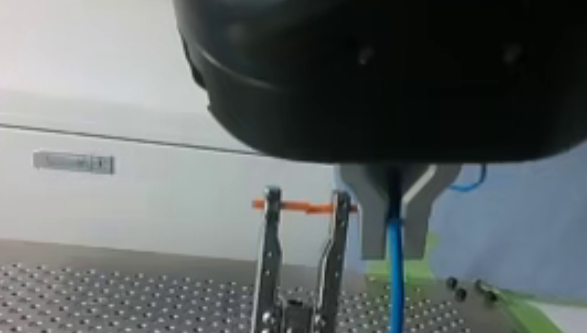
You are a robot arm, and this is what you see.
depth to the spot at pixel column 14, row 217:
110.1 cm.
the spot at pixel column 290, row 316 → the spot at pixel column 230, row 162 length:
85.7 cm.
the spot at pixel column 230, row 162 depth (from camera):
109.6 cm.
nearer item, the spot at pixel column 155, row 325 vs the spot at pixel column 36, row 188:
The spot at pixel column 155, row 325.
the spot at pixel column 290, row 316 distance to camera:
24.6 cm.
the spot at pixel column 285, row 197 vs the spot at pixel column 201, row 276 farther:
The spot at pixel column 285, row 197.
